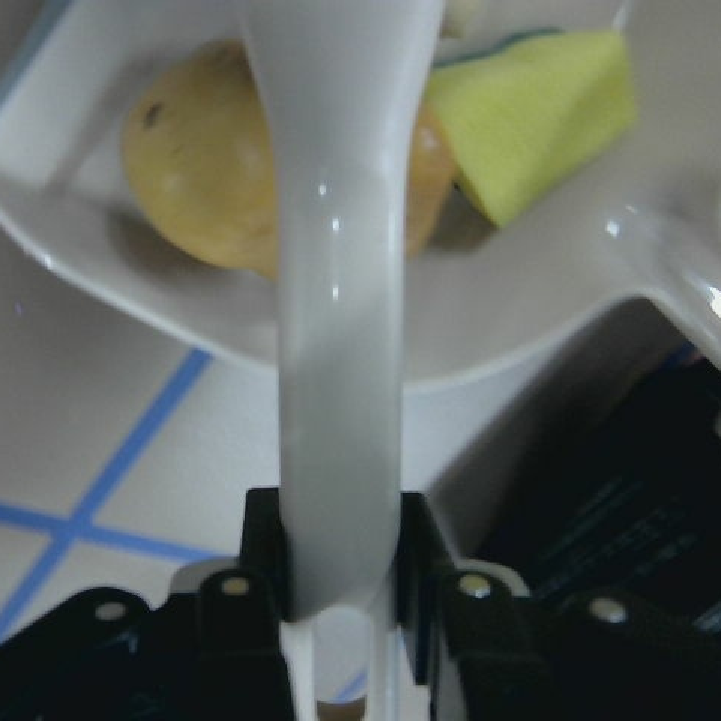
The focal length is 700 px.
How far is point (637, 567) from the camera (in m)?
0.346
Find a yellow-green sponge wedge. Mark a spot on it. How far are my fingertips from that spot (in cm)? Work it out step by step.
Where the fingertips would meet: pixel (336, 528), depth ≈ 15.9 cm
Yellow-green sponge wedge: pixel (529, 111), depth ≈ 25.5 cm
Ahead = object depth − fingertip depth = 25.5 − 15.9 = 9.6 cm
Right of the fingertips ≈ 7.7 cm
Down from the fingertips ≈ -12.8 cm
Distance = √(ahead² + right² + down²) = √(9.6² + 7.7² + (-12.8)²) = 17.8 cm
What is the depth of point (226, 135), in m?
0.188
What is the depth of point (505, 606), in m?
0.104
